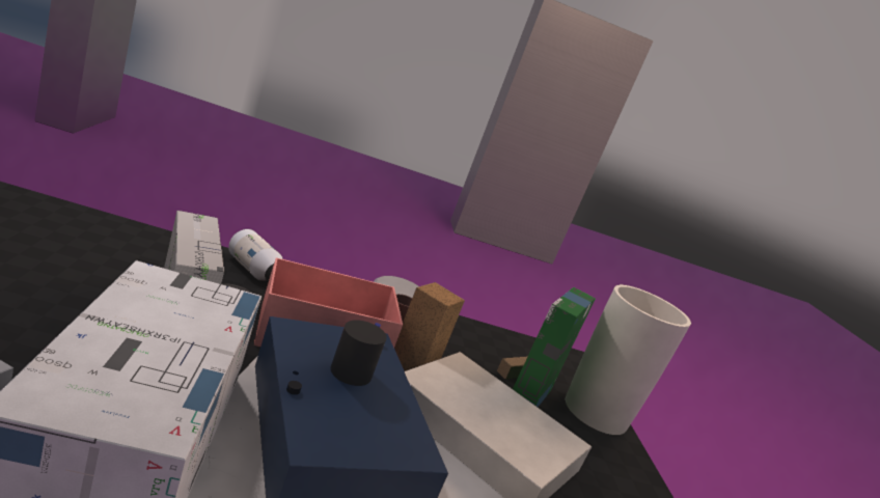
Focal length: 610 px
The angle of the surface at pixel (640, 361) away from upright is 2 deg.
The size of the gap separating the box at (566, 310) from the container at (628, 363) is 16 millimeters.
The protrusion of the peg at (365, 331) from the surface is 47 millimeters.
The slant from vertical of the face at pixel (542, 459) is 90 deg.
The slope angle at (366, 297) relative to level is 90 deg.
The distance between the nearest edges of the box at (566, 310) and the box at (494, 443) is 18 millimeters.
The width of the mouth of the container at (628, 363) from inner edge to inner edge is 92 millimeters.
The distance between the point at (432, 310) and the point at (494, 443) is 175 millimeters.
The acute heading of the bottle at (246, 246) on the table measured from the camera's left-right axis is 44 deg.
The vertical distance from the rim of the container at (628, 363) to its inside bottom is 165 millimeters.
